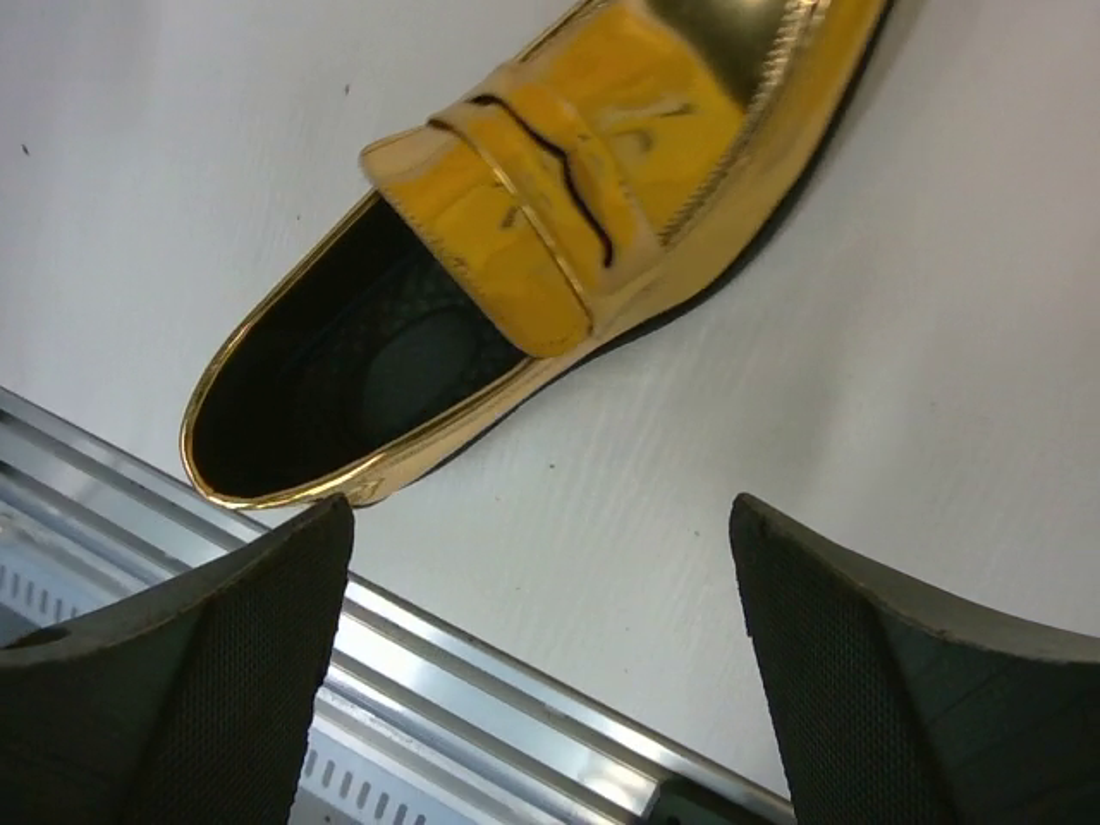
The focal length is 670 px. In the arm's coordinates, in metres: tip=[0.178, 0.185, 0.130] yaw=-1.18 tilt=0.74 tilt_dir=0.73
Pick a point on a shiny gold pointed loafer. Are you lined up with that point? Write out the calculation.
Shiny gold pointed loafer: at (602, 184)
Spot straight below the gripper: (632, 411)
Gap right in the picture ~ 0.002 m
Gap up in the picture ~ 0.076 m
Picture right, in the arm's axes = (cos(yaw), sin(yaw)) = (cos(-1.18), sin(-1.18)) = (0.381, -0.925)
Picture up, in the arm's axes = (-sin(yaw), cos(yaw)) = (0.925, 0.381)
Move = gap right * picture right + gap up * picture up = 0.002 * (0.381, -0.925) + 0.076 * (0.925, 0.381) = (0.071, 0.027) m
Goal = tip + move = (0.178, 0.185) + (0.071, 0.027) = (0.249, 0.212) m
Length of the move = sqrt(0.071**2 + 0.027**2) = 0.076 m
Lined up (within 0.02 m)? 0.076 >= 0.02, so no
